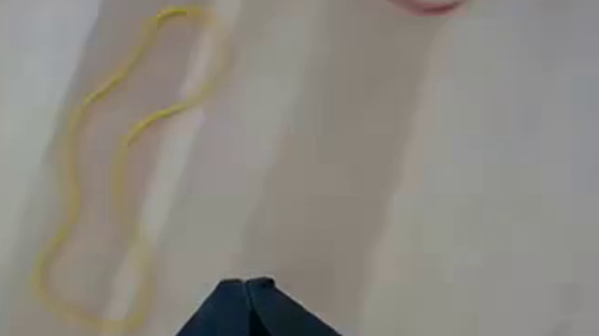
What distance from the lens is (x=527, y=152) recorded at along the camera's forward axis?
0.254 meters

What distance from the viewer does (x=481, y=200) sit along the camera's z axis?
24.9cm

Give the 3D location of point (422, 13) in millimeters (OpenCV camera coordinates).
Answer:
(49, -63, 264)

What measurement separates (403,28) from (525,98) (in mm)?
56

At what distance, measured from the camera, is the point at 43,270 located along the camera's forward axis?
0.233m

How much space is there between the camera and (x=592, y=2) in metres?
0.268

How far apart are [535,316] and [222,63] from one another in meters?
0.158

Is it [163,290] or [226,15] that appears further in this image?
[226,15]

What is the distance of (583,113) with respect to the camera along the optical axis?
0.848 feet

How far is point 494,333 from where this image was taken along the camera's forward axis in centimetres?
23.8

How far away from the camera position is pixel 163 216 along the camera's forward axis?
24.1cm

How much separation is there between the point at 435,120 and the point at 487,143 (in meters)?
0.022

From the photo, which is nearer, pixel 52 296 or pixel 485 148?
pixel 52 296

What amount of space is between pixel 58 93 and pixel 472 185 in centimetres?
17.6

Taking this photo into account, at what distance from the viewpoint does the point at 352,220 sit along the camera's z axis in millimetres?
245

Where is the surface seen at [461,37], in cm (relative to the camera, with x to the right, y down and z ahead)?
(6.4, -5.3, 26.3)

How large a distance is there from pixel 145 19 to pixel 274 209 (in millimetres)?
101

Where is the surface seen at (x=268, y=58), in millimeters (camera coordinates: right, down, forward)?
(-14, -46, 257)

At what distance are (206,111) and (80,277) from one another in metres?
0.087

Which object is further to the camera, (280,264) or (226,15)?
(226,15)

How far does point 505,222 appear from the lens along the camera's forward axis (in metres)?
0.248
